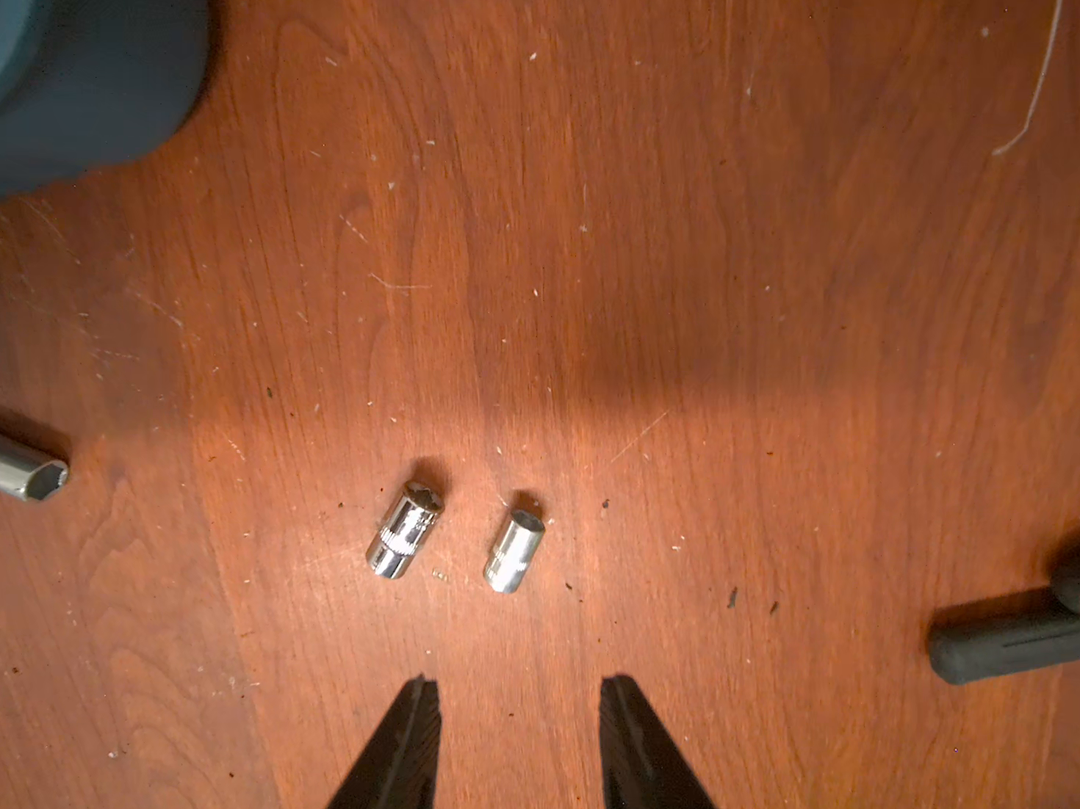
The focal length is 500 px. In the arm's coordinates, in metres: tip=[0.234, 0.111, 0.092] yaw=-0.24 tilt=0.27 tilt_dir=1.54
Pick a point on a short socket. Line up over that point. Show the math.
Short socket: pixel (524, 528)
Going straight down, the gripper lands at: (545, 541)
Error right in the image: about -0.007 m
Error up in the image: about 0.005 m
Image right, in the arm's axes = (cos(yaw), sin(yaw)) = (cos(-0.24), sin(-0.24)) = (0.971, -0.238)
Image up, in the arm's axes = (-sin(yaw), cos(yaw)) = (0.238, 0.971)
Move = error right * image right + error up * image up = -0.007 * (0.971, -0.238) + 0.005 * (0.238, 0.971) = (-0.006, 0.007) m
New position = tip + move = (0.234, 0.111) + (-0.006, 0.007) = (0.228, 0.118) m
Length of the move = sqrt((-0.006)^2 + 0.007^2) = 0.009 m
Lined up to begin with (within 0.02 m)? 0.009 < 0.02, so yes
